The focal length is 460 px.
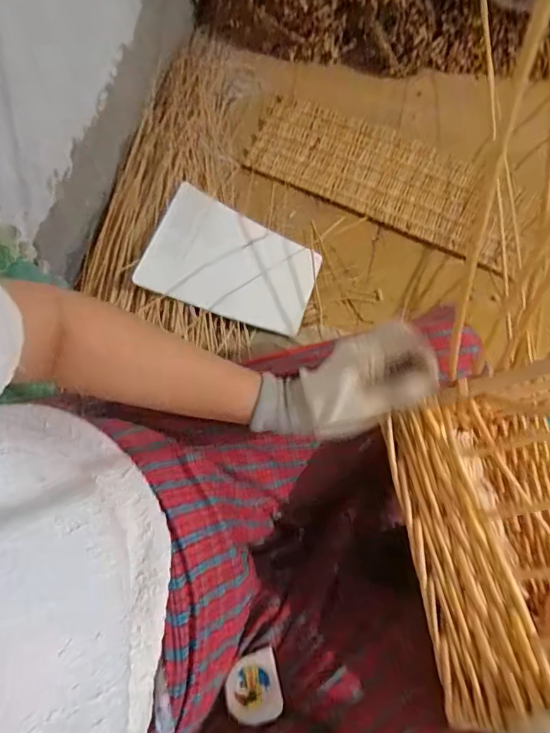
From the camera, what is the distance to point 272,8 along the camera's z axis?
1.084 metres

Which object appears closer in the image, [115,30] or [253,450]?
[253,450]

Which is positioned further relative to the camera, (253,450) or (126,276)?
(126,276)

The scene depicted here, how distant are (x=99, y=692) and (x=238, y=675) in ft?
0.763

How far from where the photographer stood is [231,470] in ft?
1.591

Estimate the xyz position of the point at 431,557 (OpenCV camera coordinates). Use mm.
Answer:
(139, 169, 414)

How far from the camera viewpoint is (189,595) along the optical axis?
38.1 centimetres

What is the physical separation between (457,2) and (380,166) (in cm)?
40.6

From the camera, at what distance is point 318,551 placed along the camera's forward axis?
1.906 ft

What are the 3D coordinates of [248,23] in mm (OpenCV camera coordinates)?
(-65, -843, 1135)

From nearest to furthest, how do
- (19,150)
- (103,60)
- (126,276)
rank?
(19,150), (126,276), (103,60)

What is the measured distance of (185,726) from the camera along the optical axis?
14.68 inches

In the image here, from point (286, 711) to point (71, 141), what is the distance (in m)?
0.890

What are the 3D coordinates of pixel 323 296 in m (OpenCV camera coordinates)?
(0.105, -0.153, 1.010)

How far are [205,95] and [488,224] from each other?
728 millimetres

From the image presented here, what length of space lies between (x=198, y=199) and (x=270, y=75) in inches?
20.74

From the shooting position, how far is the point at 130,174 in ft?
3.335

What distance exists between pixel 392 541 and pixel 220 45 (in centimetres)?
123.5

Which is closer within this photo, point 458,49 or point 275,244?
point 275,244

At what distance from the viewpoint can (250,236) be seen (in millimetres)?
993

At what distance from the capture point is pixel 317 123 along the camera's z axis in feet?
3.655

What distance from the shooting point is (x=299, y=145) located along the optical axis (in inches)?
43.53

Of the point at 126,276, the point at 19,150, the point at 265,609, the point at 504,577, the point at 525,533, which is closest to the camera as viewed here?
the point at 504,577
